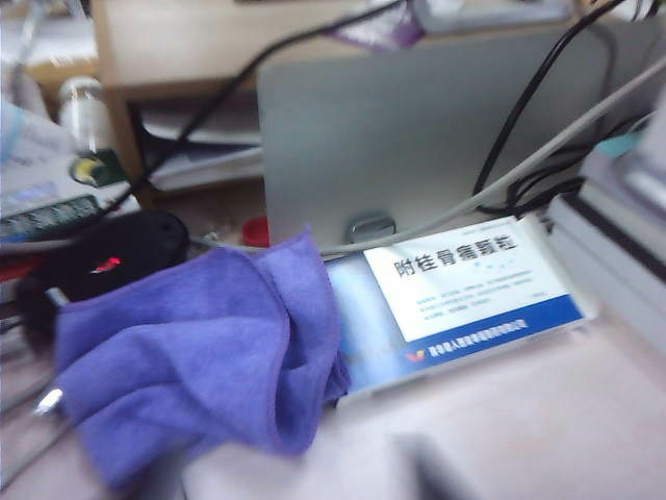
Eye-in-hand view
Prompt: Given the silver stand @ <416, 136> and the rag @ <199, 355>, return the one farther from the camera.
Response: The silver stand is more distant.

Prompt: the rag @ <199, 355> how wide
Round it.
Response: That'd be about 15 centimeters.

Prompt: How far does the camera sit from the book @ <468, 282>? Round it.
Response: Close to 34 centimeters.

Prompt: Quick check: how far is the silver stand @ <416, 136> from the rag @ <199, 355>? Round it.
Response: About 22 centimeters apart.

